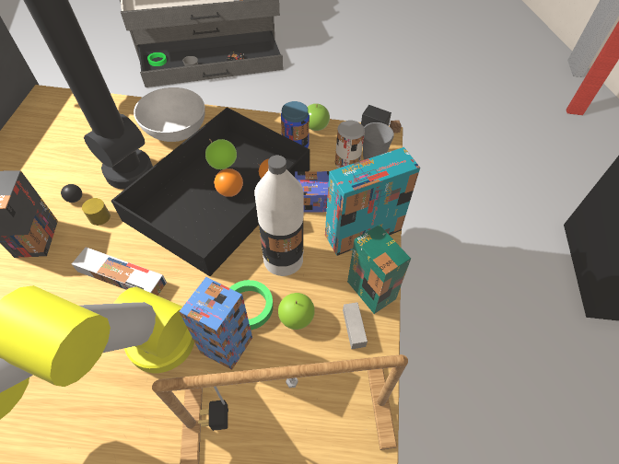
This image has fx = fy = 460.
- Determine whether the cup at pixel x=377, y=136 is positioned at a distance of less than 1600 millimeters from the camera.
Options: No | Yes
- Yes
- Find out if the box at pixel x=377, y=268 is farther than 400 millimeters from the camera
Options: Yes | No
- Yes
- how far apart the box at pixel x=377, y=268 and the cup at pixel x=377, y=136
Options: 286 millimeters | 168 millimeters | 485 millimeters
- 485 millimeters
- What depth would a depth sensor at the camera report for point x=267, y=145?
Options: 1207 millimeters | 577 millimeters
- 1207 millimeters
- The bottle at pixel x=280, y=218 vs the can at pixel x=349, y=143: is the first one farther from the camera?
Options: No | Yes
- No
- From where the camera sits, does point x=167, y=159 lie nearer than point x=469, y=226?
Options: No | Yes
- Yes
